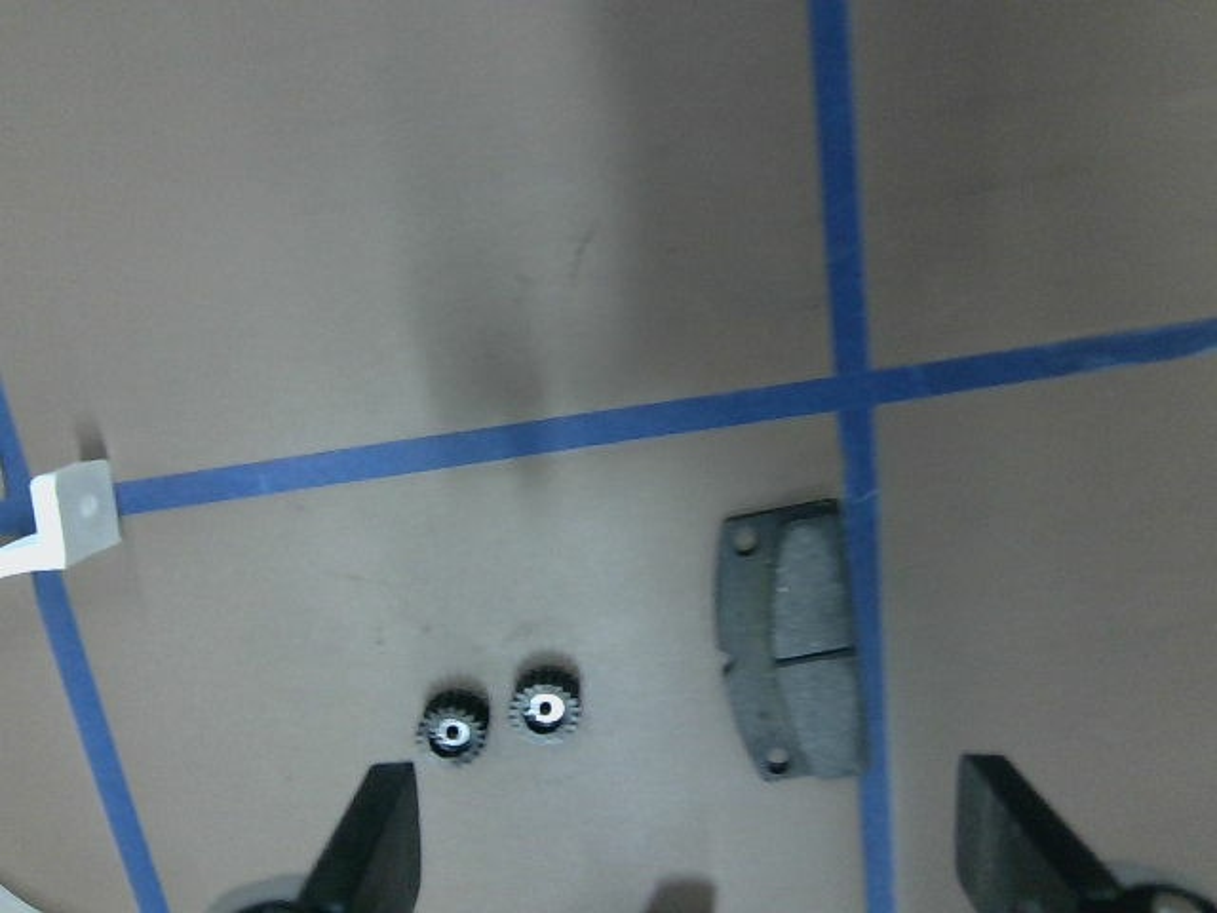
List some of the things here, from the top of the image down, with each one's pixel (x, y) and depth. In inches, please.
white plastic bracket: [75, 514], 9.3 in
small black gear: [544, 704], 10.6 in
small black gear: [453, 725], 10.7 in

